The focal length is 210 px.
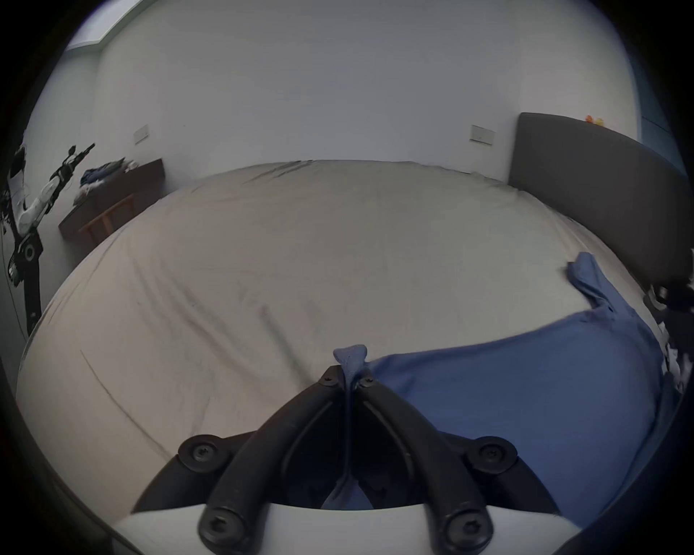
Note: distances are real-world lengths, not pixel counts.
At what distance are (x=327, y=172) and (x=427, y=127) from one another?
0.658m

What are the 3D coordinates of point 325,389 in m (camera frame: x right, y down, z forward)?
(-0.010, 0.050, 0.084)

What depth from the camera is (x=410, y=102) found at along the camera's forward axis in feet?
2.518

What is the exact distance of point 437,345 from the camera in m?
0.158

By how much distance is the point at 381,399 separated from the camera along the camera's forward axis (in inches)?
2.96

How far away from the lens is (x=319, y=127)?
34.10 inches

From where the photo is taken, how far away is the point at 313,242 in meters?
0.289

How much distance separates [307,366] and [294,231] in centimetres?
22.8

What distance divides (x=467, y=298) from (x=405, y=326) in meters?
0.086

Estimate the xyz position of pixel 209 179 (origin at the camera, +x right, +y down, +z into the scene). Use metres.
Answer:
(-0.720, -0.516, 0.838)

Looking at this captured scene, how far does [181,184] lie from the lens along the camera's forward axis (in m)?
0.968

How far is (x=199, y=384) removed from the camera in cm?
12.3

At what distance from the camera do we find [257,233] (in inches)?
12.44

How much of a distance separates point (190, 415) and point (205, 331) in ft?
0.274

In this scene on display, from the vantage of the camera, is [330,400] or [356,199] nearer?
[330,400]

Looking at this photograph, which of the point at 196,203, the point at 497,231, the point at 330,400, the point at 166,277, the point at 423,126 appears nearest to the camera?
the point at 330,400

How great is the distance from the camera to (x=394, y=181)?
0.591 metres

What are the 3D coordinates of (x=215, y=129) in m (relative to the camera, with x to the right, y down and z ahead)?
(-0.739, -0.835, 0.797)

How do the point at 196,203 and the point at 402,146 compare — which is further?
the point at 402,146

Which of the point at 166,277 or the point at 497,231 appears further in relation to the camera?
the point at 497,231

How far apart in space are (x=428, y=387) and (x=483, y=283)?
0.501 ft

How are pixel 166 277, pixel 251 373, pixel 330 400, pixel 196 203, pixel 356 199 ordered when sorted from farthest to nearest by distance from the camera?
pixel 196 203, pixel 356 199, pixel 166 277, pixel 251 373, pixel 330 400

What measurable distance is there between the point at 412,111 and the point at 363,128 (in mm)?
284
